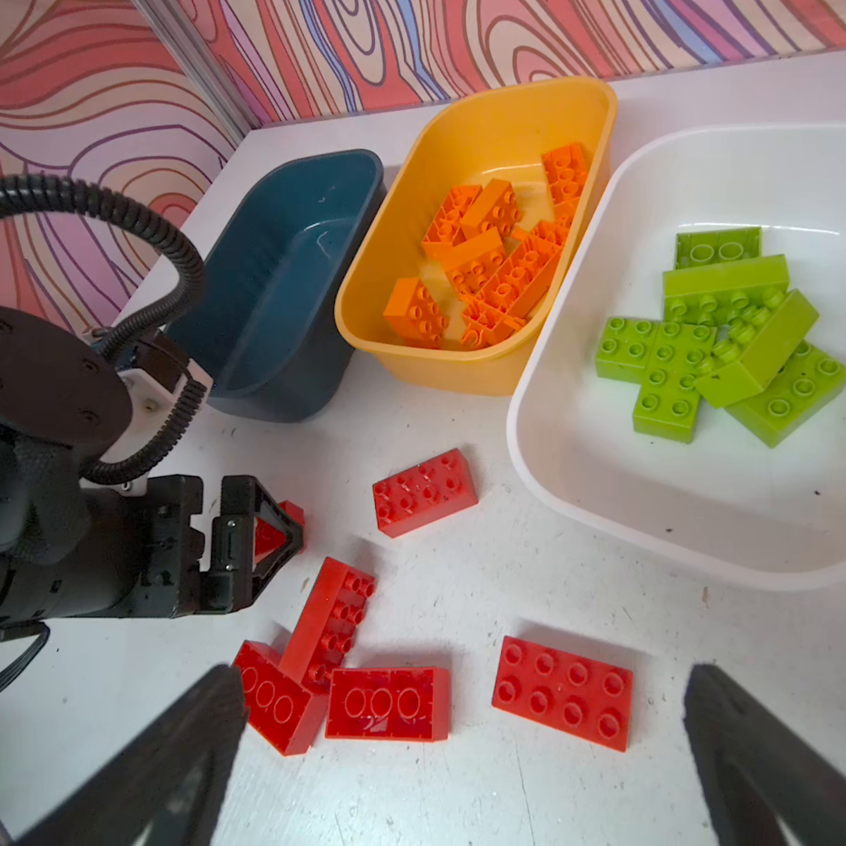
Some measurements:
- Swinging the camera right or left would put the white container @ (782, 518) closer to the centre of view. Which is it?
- right
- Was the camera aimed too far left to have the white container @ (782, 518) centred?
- yes
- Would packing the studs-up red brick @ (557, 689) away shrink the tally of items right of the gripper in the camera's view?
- yes
